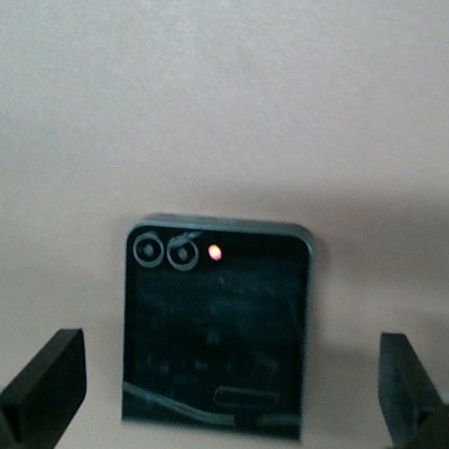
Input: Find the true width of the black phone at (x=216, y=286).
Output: 6.7 cm
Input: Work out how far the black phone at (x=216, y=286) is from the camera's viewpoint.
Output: 18.2 cm
